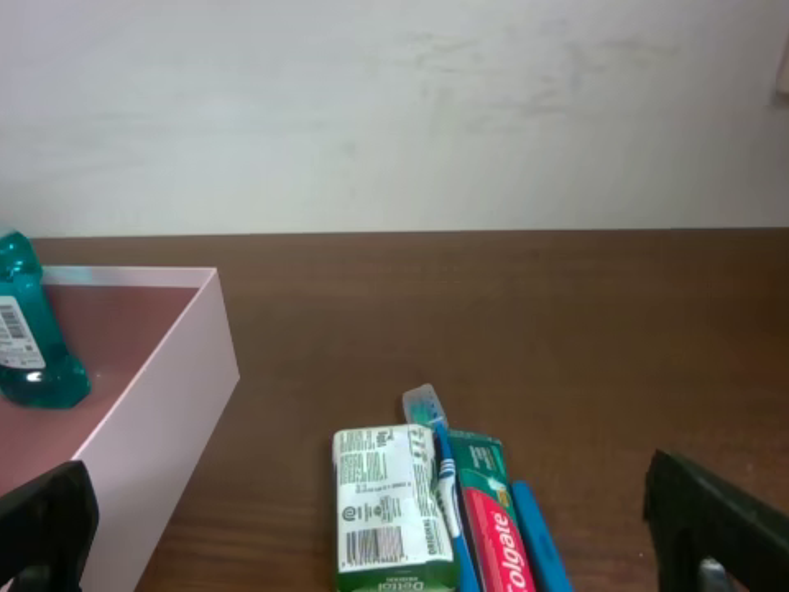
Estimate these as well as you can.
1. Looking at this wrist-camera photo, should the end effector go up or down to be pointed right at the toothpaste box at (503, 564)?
down
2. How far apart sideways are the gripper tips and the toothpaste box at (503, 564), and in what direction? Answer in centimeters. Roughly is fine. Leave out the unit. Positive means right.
+7
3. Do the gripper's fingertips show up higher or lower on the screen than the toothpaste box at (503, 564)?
Higher
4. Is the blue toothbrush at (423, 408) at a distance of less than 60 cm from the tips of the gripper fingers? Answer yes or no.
Yes
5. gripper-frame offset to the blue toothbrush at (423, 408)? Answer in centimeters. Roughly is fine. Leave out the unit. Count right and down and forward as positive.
+5, +14, +21
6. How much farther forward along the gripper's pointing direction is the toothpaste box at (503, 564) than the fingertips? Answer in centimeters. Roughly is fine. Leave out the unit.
10
